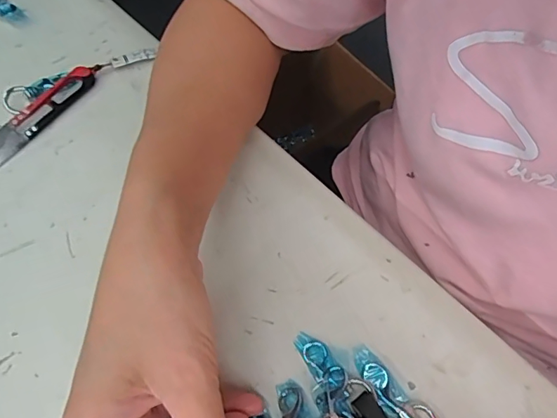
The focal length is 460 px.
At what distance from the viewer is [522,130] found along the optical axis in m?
0.232

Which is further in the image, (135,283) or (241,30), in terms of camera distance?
(241,30)

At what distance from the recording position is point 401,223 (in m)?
0.386

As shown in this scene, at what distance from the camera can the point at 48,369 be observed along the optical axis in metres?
0.285

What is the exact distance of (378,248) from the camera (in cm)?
29.8

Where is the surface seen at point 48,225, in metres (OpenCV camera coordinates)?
(-0.153, 0.010, 0.328)

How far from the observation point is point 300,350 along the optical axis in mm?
276

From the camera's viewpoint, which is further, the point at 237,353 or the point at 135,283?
the point at 237,353

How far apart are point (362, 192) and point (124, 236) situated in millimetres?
281

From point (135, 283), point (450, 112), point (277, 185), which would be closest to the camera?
point (135, 283)

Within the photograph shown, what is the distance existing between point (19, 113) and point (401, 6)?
28.8cm

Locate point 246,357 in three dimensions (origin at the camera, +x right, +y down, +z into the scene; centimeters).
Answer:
(-1.8, 8.6, 27.8)

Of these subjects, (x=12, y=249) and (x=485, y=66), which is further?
(x=12, y=249)

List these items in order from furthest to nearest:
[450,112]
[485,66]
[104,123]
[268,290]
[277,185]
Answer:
[104,123]
[277,185]
[268,290]
[450,112]
[485,66]

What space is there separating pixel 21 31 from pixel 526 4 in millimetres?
397

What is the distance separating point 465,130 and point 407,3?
0.081m

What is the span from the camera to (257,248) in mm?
309

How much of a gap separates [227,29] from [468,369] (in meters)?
0.264

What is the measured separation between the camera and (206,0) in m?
0.324

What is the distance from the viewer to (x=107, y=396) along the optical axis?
0.665ft

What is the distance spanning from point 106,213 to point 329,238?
5.99 inches

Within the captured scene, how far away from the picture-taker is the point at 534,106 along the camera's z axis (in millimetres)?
225

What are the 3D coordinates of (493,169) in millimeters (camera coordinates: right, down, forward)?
(124, -22, 257)
